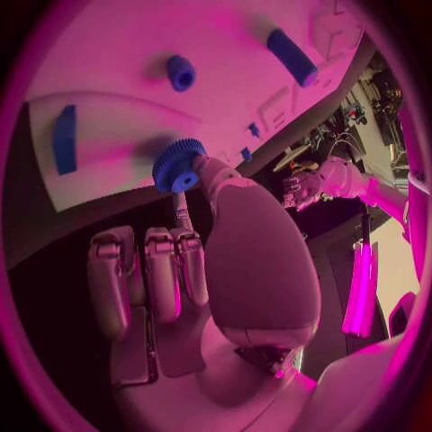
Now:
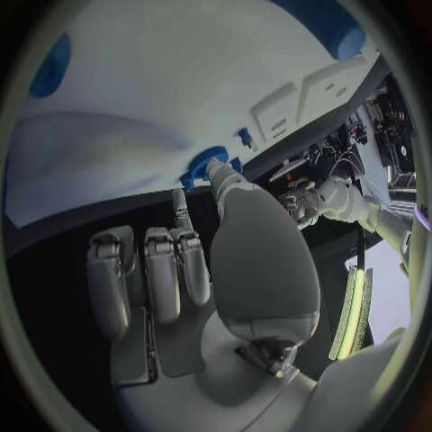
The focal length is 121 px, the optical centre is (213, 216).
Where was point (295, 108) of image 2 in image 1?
[290, 103]
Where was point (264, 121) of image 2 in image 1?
[267, 116]
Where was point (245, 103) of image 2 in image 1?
[253, 105]
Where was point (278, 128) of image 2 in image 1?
[278, 120]
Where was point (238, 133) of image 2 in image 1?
[247, 127]
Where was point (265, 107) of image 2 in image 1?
[268, 106]
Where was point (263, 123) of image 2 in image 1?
[266, 118]
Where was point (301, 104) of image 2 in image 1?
[295, 99]
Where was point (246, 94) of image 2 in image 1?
[254, 99]
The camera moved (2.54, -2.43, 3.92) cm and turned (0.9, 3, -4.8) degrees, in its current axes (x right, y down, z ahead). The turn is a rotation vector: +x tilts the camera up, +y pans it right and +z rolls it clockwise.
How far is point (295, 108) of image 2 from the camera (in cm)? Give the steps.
In image 1: (290, 103)
Lens distortion: too large to triangulate
Estimated depth ~ 11.2 cm
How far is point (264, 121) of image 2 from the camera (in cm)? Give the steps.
In image 1: (267, 116)
Lens distortion: too large to triangulate
Estimated depth ~ 12.1 cm
